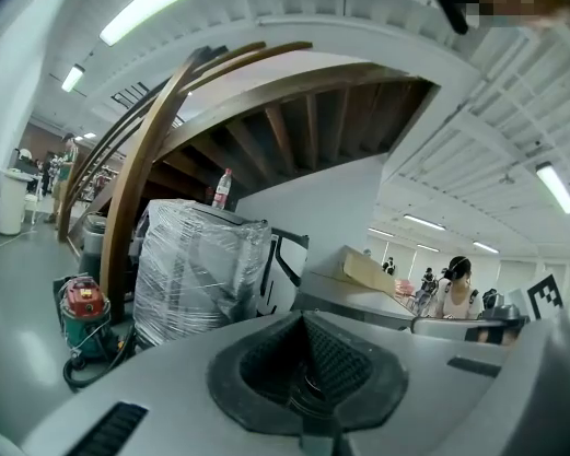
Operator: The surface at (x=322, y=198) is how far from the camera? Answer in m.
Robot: around 1.986 metres
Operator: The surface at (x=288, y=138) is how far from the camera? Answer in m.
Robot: around 1.426 metres
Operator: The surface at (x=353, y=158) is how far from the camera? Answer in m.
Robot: around 1.903 metres
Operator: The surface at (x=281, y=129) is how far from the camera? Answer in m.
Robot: around 1.225 metres
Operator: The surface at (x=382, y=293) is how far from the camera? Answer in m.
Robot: around 0.948 metres
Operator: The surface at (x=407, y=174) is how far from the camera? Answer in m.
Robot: around 2.291 metres
